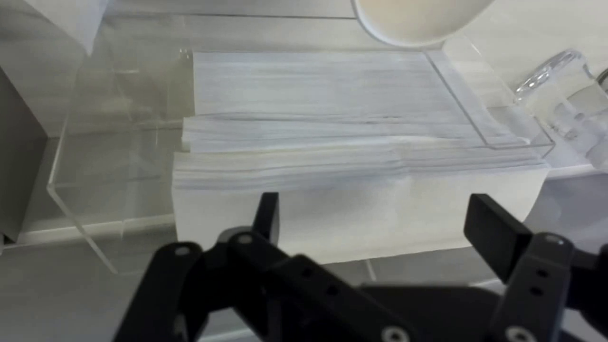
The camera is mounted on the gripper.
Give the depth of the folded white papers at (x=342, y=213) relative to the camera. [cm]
20.7 cm.
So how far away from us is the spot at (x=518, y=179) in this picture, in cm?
22.4 cm.
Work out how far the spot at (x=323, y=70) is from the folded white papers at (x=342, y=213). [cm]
13.5 cm.
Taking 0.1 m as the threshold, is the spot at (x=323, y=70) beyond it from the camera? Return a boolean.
True
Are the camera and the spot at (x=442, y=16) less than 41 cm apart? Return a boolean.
True
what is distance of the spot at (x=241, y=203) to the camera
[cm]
18.1 cm.
